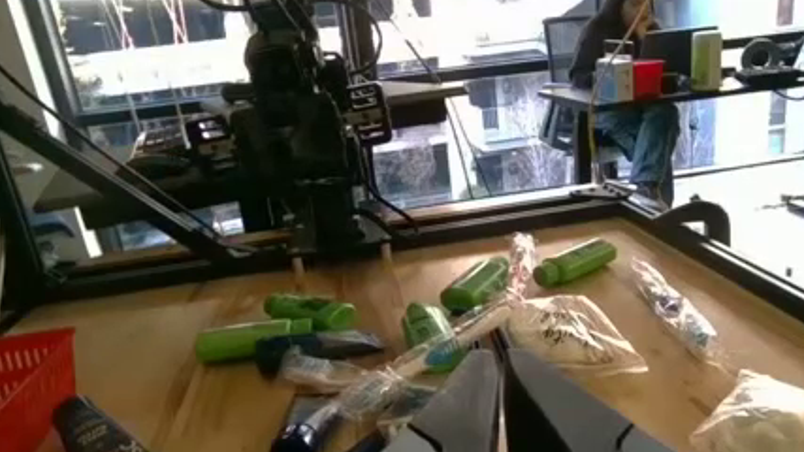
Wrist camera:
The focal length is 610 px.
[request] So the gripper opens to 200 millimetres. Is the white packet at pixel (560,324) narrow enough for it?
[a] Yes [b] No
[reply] [a] Yes
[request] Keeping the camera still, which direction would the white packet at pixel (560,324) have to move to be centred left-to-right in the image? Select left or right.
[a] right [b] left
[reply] [b] left
